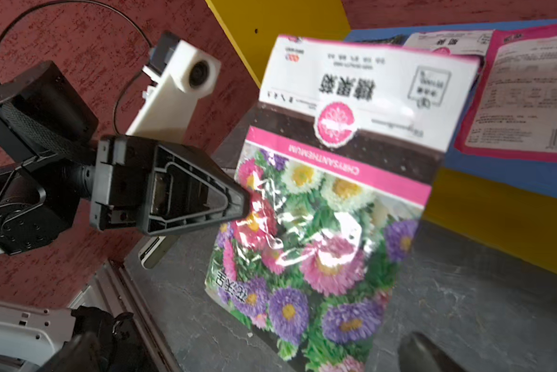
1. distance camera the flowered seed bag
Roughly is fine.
That's 17 centimetres.
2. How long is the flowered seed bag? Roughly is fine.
Somewhere around 17 centimetres.
